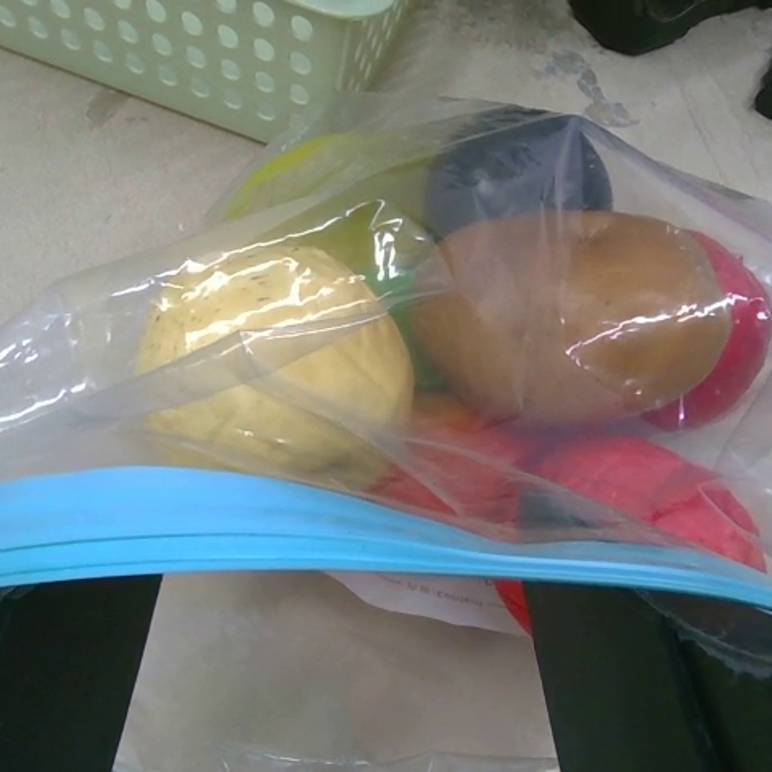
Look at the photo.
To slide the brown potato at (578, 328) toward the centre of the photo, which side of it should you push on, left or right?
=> right
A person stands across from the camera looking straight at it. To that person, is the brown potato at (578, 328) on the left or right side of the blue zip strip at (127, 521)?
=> left
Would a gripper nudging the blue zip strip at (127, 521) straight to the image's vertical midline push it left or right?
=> right
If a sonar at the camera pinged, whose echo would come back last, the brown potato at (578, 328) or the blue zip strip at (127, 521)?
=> the brown potato
